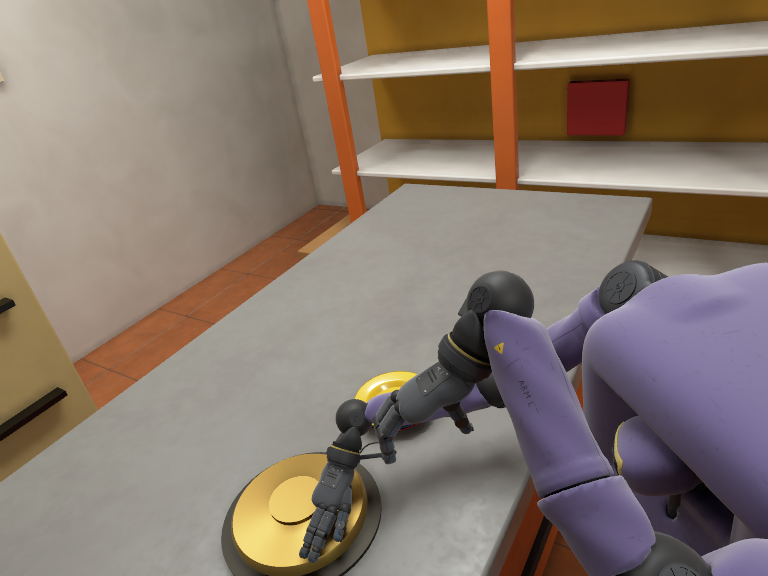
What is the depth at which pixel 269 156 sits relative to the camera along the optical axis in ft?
14.80

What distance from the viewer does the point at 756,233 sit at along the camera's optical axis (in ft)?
8.58

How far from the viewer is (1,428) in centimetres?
169.3

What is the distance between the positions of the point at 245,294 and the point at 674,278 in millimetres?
3319

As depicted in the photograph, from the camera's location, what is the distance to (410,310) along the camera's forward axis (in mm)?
1626

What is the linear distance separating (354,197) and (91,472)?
2.07 meters

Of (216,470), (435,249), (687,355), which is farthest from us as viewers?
(435,249)

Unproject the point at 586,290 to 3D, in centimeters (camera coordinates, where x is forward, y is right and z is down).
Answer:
(157.6, 58.8, 0.7)

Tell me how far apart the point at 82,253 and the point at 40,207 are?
35.9cm

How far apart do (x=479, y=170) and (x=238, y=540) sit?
210.8 centimetres

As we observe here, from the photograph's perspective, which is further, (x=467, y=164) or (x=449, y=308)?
(x=467, y=164)

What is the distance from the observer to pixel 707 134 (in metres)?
2.52

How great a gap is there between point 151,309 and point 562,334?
3426 mm

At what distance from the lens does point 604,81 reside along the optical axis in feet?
8.51

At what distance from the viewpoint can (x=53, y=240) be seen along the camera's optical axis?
315.4cm

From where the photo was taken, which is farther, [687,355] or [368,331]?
[368,331]

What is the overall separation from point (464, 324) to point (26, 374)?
1.73 meters

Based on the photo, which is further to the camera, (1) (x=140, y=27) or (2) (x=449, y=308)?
(1) (x=140, y=27)

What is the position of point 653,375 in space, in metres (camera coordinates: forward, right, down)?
(0.667, 0.332, 0.108)

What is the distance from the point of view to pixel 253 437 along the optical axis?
1258 millimetres

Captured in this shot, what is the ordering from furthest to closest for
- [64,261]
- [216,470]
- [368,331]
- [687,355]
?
[64,261]
[368,331]
[216,470]
[687,355]

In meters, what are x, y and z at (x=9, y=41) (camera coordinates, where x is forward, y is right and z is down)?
(2.821, -1.948, -1.282)

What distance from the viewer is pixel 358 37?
4071 millimetres
